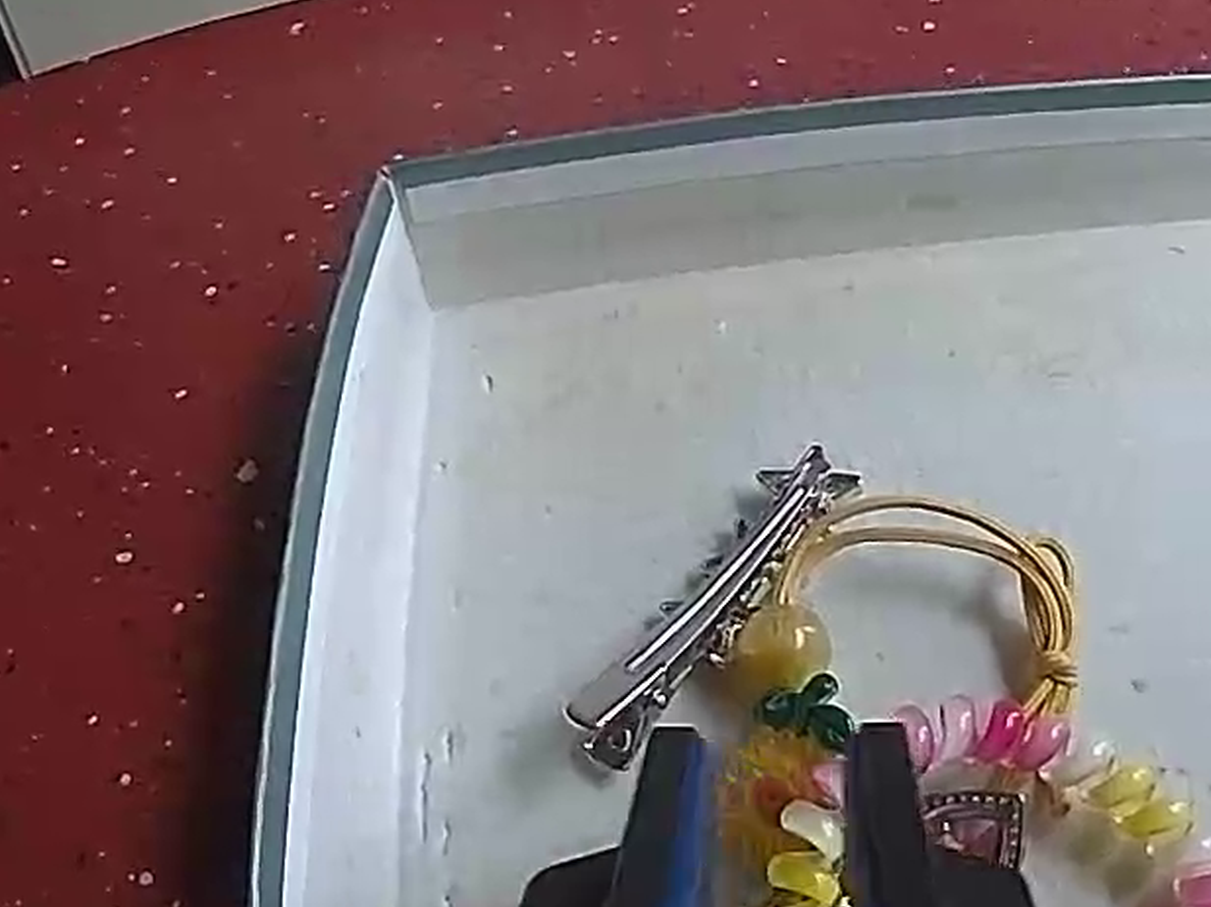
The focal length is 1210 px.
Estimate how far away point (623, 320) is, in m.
0.23
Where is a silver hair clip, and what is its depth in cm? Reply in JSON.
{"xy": [611, 707], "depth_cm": 17.3}
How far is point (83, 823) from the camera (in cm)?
17.0
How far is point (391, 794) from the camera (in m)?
0.17
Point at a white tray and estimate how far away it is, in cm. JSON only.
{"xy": [1047, 309], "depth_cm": 23.0}
